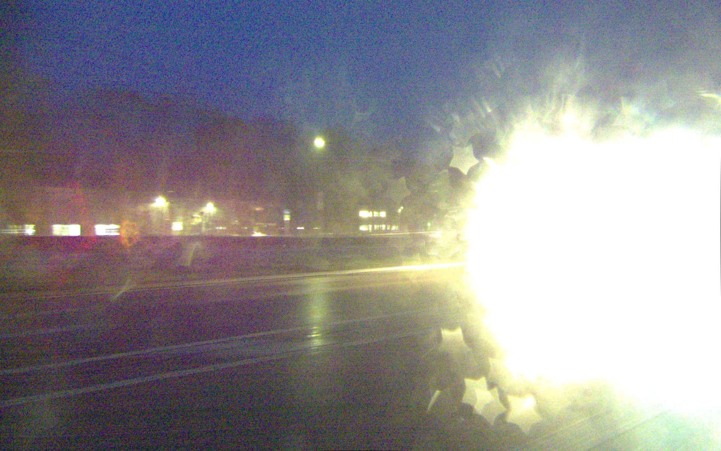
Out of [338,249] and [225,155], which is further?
[225,155]

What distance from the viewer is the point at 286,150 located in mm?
56266

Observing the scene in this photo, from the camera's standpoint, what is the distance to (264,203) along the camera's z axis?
45.9 metres

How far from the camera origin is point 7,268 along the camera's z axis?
8531 millimetres

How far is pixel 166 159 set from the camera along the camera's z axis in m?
37.9

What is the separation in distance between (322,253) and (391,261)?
2587 millimetres

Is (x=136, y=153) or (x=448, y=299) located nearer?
(x=448, y=299)

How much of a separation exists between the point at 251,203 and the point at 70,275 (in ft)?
116

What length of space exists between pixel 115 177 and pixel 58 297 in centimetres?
3516

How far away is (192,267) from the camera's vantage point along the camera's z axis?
1044 centimetres

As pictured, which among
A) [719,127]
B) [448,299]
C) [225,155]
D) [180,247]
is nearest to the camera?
[448,299]

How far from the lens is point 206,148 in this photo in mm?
40801

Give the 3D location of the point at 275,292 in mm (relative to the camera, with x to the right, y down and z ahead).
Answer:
(-1972, 1383, 8283)

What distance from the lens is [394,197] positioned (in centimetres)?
6191

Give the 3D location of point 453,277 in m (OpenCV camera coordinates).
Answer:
(2.79, 1.46, 11.45)

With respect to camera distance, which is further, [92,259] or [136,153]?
[136,153]

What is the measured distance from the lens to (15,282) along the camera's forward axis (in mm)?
7996

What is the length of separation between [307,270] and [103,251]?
625cm

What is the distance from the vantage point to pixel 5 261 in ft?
29.5

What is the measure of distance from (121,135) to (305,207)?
2186cm

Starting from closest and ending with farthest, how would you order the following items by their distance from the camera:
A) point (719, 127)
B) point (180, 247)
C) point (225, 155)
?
point (180, 247) < point (719, 127) < point (225, 155)

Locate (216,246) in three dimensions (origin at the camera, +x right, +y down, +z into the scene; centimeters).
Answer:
(-576, 69, 1449)

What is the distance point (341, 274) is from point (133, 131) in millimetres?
36833
